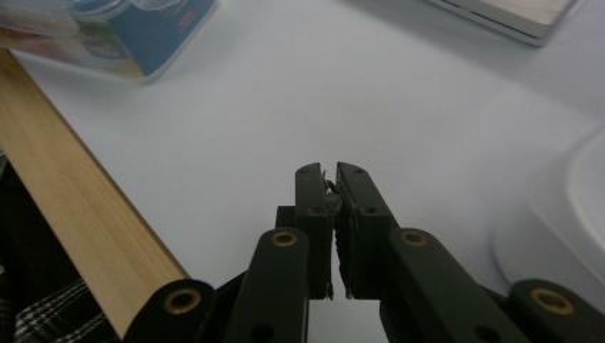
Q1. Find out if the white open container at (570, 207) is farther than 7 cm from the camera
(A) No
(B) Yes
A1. B

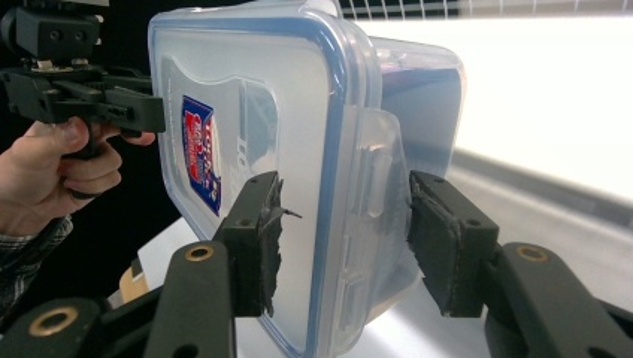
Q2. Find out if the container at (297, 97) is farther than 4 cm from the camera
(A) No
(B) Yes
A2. B

